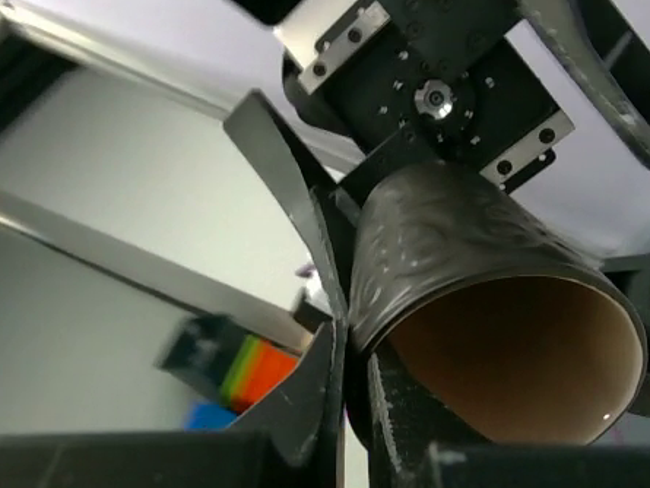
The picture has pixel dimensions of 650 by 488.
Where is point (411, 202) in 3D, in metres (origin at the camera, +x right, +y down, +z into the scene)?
(0.025, -0.012, 0.163)

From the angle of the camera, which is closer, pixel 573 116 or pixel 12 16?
pixel 573 116

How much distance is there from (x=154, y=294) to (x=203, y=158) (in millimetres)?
682

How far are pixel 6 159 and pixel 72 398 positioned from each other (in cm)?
109.3

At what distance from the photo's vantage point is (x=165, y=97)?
0.82m

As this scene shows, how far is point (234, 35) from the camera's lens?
719mm

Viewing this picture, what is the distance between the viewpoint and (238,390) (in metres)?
2.25

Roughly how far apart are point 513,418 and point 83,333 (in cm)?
267.0

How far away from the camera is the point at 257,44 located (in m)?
0.71

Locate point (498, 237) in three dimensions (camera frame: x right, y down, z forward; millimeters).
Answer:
(40, -1, 129)

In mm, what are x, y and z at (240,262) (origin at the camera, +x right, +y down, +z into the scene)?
(-366, 80, 2531)

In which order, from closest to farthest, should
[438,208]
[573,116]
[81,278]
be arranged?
1. [438,208]
2. [573,116]
3. [81,278]

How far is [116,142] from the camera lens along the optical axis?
108.52 inches

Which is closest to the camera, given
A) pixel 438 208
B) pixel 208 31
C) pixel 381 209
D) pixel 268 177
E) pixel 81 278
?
pixel 438 208

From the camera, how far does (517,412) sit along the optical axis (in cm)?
15.1

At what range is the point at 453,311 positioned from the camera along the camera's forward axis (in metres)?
0.18

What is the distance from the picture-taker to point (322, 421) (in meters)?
0.09

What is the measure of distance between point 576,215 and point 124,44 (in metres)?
0.66

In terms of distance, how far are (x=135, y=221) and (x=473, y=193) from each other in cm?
254.6

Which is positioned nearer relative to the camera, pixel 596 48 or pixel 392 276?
pixel 392 276

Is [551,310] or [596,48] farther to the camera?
[596,48]

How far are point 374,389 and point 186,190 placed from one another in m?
2.67

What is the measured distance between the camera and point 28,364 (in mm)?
2455
